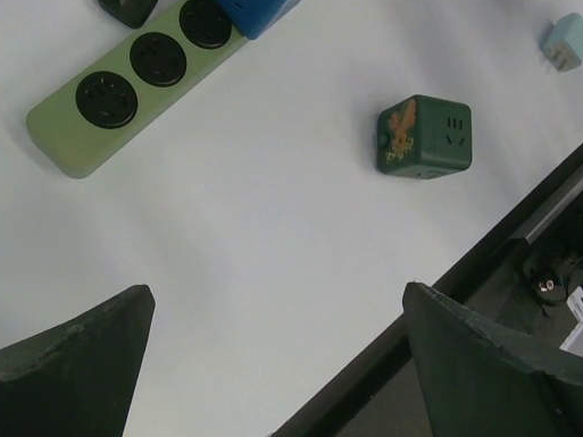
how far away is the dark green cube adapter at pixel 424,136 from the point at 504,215 Roughly 16.9 centimeters.
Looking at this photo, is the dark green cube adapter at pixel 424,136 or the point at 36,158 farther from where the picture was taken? The dark green cube adapter at pixel 424,136.
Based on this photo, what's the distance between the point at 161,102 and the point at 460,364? Roughly 25.9 centimeters.
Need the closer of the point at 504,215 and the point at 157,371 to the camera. The point at 157,371.
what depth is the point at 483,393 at Roughly 9.1 centimeters.
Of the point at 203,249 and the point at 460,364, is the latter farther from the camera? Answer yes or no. No.
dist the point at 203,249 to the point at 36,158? Roughly 12.6 centimeters.
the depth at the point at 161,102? Roughly 29.9 centimeters.
